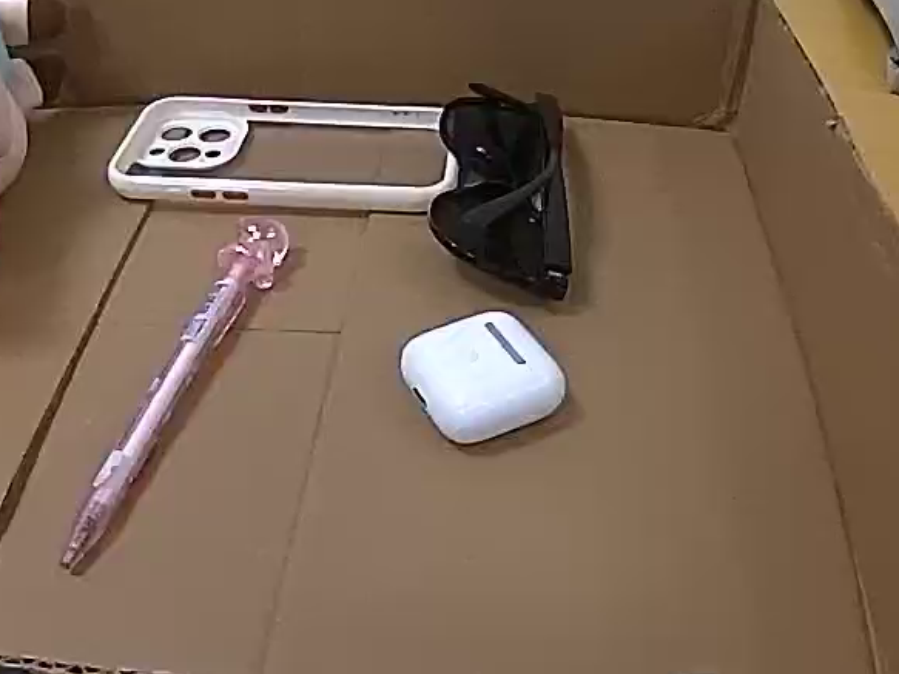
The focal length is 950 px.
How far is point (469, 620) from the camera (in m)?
0.250
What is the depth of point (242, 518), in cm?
27.7
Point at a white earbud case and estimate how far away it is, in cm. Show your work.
Pixel: (483, 374)
Endpoints: (419, 405), (548, 349)
Apparent size = sqrt((548 - 419)^2 + (405 - 349)^2) = 141 px
Actual size ≈ 4.4 cm
Depth = focal length * actual size / apparent size = 950 * 4.4 / 141 = 29.6 cm
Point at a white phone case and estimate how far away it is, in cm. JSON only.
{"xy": [272, 158], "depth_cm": 41.3}
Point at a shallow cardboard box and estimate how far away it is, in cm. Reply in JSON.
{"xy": [888, 312], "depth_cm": 24.3}
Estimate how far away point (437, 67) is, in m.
0.426
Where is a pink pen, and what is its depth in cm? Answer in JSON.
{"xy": [179, 389], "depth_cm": 30.9}
